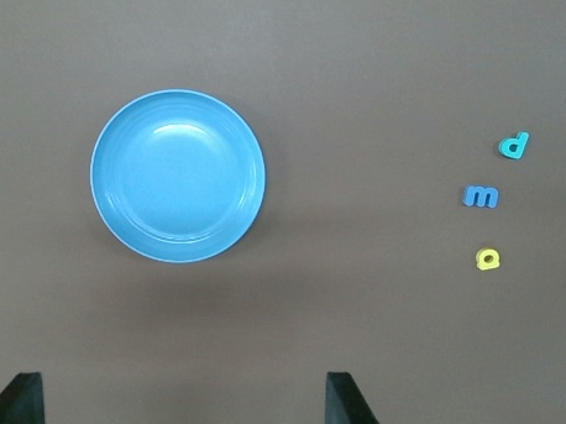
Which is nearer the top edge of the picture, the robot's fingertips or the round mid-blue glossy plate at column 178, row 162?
The round mid-blue glossy plate at column 178, row 162
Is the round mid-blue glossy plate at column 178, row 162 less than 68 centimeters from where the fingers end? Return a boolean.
True
